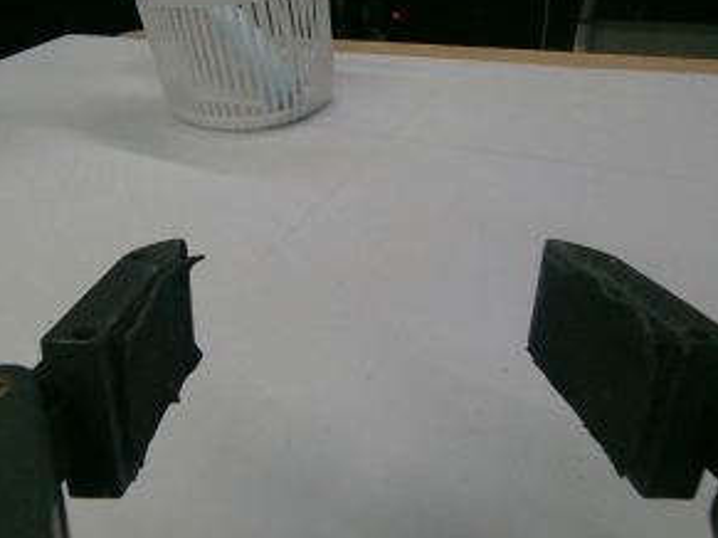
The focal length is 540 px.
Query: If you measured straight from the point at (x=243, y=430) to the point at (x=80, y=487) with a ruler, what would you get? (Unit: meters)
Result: Best guess: 0.104 meters.
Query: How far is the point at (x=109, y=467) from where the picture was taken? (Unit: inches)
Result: It's roughly 2.6 inches from the lens.
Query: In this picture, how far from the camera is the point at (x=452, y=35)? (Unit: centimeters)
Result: The depth is 168.3 centimeters.
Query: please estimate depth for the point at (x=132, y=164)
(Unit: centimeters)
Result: About 32.7 centimeters from the camera.
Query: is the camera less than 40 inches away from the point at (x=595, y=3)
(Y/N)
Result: N.
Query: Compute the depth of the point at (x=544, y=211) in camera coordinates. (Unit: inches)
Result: Estimated at 10.0 inches.
